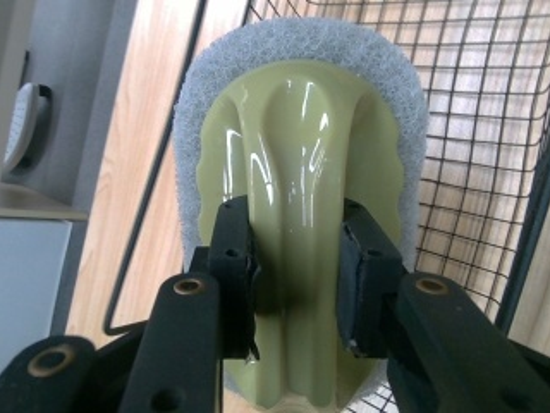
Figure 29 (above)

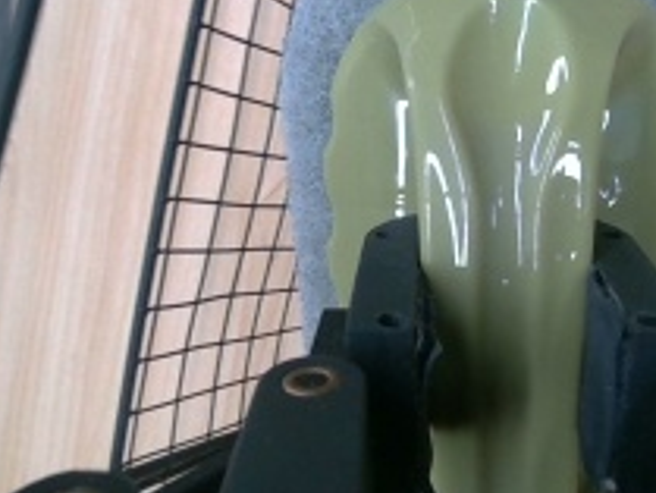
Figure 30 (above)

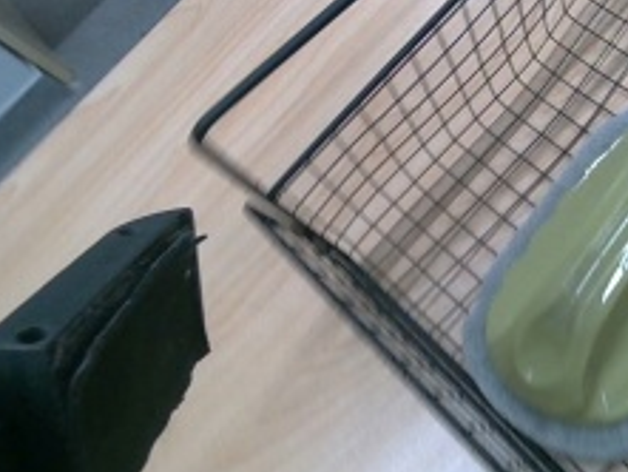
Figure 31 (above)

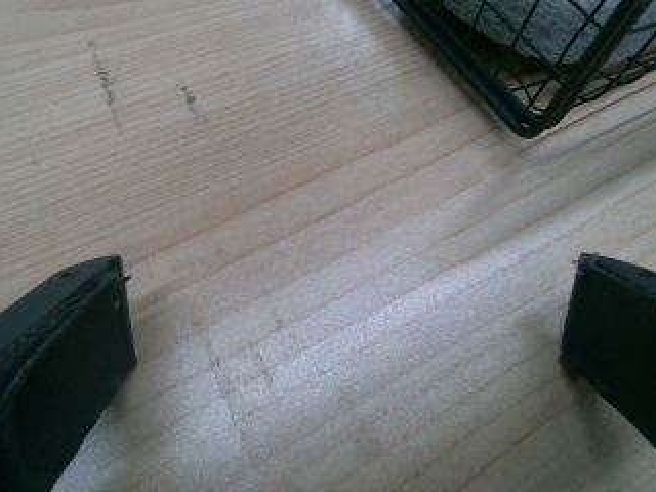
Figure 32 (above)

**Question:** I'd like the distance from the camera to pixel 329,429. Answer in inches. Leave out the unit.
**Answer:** 3.5

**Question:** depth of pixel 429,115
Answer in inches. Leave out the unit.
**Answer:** 5.0

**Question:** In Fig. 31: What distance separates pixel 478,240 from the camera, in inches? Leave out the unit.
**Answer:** 9.9

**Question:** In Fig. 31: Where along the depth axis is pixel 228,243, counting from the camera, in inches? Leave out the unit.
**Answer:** 12.3

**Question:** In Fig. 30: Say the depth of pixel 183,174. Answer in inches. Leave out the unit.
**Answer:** 10.7

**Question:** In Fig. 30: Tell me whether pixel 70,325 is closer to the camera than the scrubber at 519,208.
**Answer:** No.

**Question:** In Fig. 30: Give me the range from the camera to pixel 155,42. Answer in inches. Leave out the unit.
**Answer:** 11.1

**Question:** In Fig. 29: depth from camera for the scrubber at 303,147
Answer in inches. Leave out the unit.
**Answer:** 3.4

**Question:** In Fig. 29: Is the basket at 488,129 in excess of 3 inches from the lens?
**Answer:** Yes.

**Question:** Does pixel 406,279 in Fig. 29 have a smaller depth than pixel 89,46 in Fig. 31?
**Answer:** Yes.

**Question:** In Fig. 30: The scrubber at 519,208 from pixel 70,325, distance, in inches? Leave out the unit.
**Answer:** 10.7

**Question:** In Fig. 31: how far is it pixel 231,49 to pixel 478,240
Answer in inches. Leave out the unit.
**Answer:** 7.5

